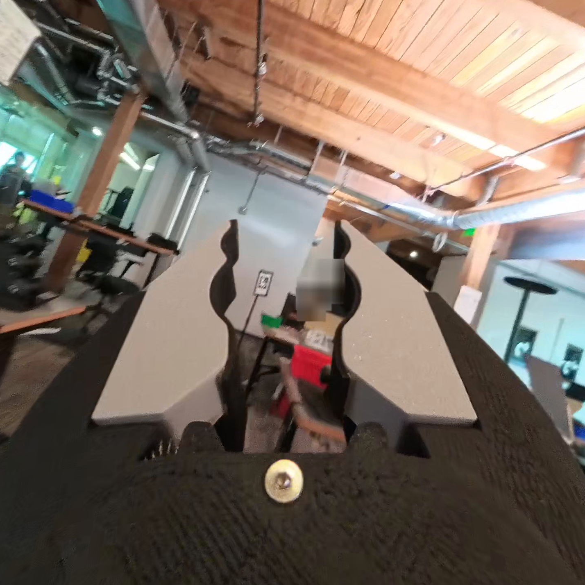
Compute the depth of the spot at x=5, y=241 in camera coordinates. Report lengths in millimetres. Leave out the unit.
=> 1312
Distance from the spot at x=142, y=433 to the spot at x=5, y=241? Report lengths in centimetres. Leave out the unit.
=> 171.2
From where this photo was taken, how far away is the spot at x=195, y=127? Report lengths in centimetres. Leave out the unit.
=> 439.7
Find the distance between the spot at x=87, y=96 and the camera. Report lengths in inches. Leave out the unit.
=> 170.5
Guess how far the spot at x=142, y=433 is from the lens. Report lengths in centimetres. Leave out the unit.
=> 6.4
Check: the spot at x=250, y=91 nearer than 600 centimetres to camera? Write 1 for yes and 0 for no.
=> 1
